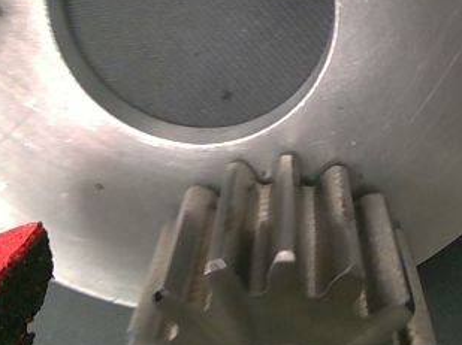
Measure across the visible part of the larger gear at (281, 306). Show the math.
Real size: about 4.6 cm
Endpoints: (136, 306), (426, 306)
Size in pixels = 426 - 136 = 290 px
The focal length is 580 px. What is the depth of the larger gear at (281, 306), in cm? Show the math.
Distance = focal length * real size / size in pixels = 580 * 4.6 / 290 = 9.2 cm
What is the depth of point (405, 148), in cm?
11.1
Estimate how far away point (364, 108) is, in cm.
10.8
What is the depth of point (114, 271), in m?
0.123
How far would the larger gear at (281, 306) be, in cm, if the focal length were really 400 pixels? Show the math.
Distance = focal length * real size / size in pixels = 400 * 4.6 / 290 = 6.3 cm
